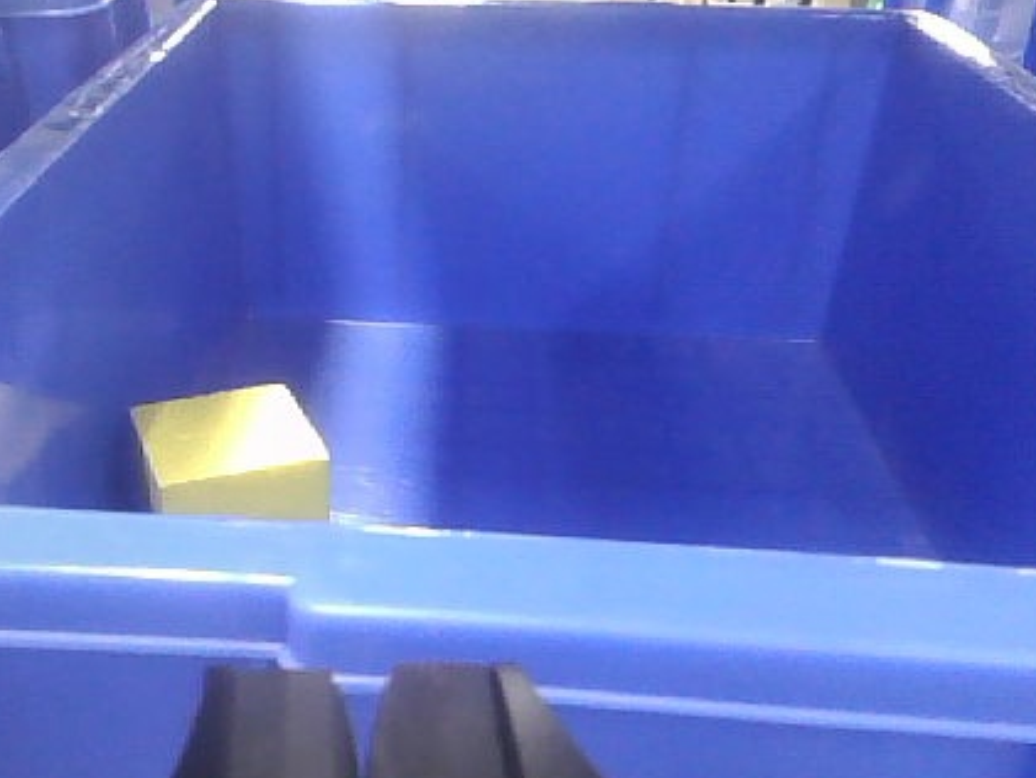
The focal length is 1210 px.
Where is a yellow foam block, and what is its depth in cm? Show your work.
Position in the image: (242, 454)
Endpoints: (143, 451), (326, 451)
Apparent span = 326 − 143 = 183 px
Actual span ≈ 6.3 cm
Distance = focal length × actual span ÷ apparent span = 1210 × 6.3 ÷ 183 = 41.7 cm
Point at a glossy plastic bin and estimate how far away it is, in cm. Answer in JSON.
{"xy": [739, 422], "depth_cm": 57.1}
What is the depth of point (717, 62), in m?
0.588
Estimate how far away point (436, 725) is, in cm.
10.0
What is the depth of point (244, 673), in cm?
10.6
